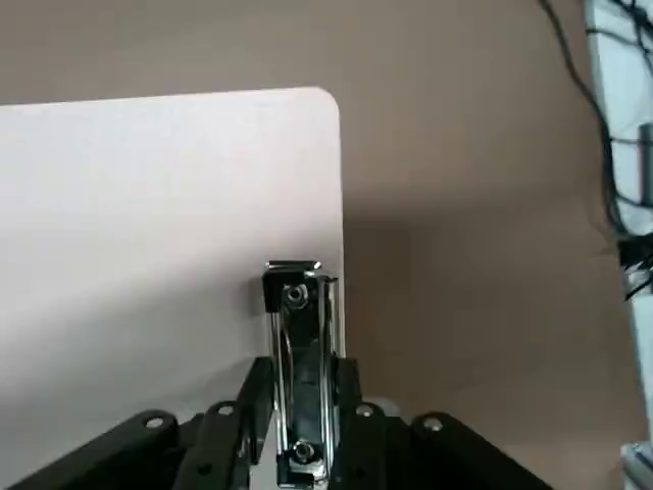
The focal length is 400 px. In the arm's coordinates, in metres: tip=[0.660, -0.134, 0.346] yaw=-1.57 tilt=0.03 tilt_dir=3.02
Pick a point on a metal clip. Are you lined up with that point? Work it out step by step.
Metal clip: pixel (300, 358)
Where the gripper would land: (307, 379)
Gap right in the picture ≈ -0.002 m
Gap up in the picture ≈ 0.010 m
Picture right, in the arm's axes = (cos(yaw), sin(yaw)) = (cos(-1.57), sin(-1.57)) = (0.001, -1.000)
Picture up, in the arm's axes = (-sin(yaw), cos(yaw)) = (1.000, 0.001)
Move = gap right × picture right + gap up × picture up = -0.002 × (0.001, -1.000) + 0.010 × (1.000, 0.001) = (0.010, 0.002) m
New position = tip + move = (0.660, -0.134) + (0.010, 0.002) = (0.670, -0.132) m
Length of the move = √(0.010² + 0.002²) = 0.010 m
Lined up (within 0.02 m)? 0.010 < 0.02, so yes
